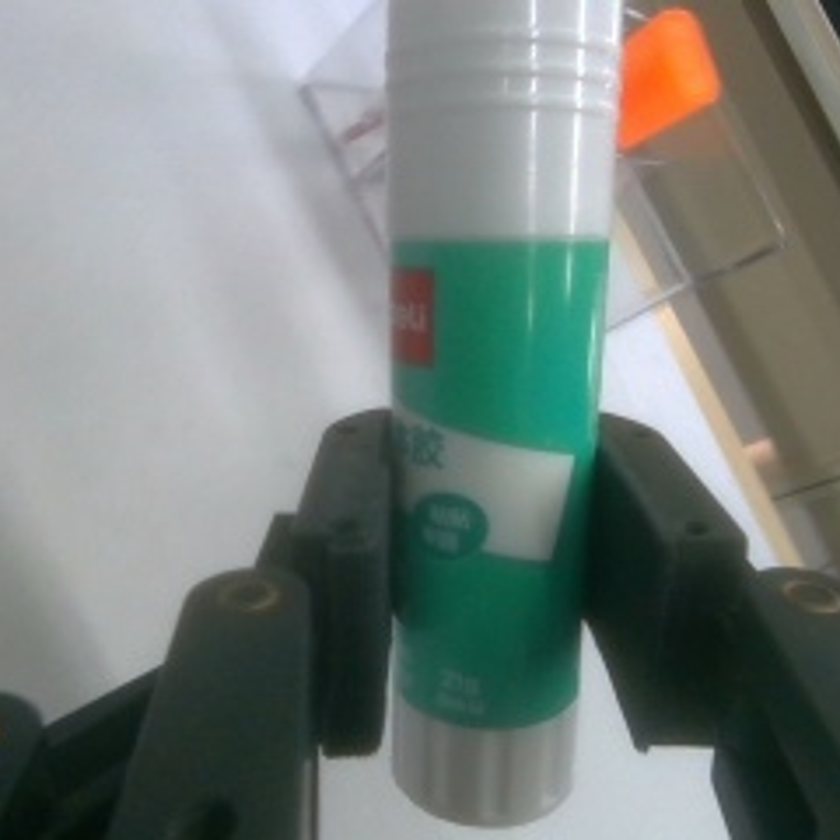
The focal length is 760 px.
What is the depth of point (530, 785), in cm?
8.1
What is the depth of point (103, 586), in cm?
14.9
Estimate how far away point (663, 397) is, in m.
0.38
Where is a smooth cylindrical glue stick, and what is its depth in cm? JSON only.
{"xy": [505, 89], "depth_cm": 7.3}
